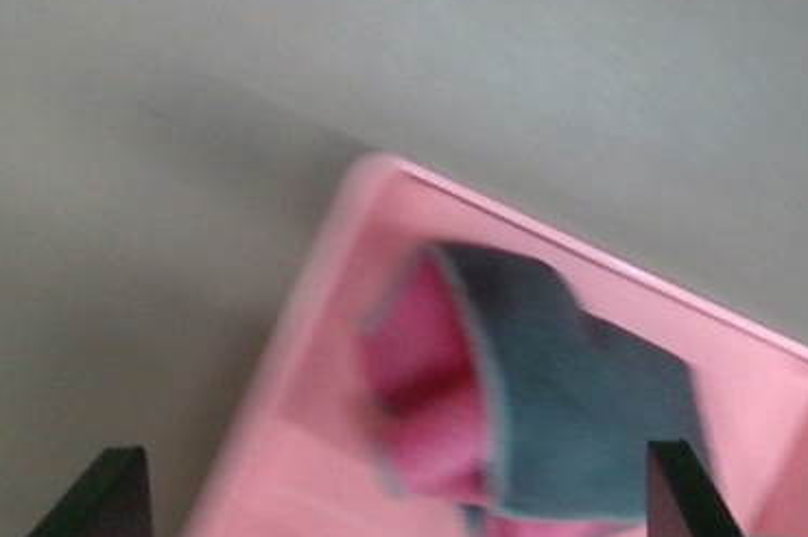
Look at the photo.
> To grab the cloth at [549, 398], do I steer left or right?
right
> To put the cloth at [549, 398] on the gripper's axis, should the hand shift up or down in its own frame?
down
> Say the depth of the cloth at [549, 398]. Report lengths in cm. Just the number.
34.6
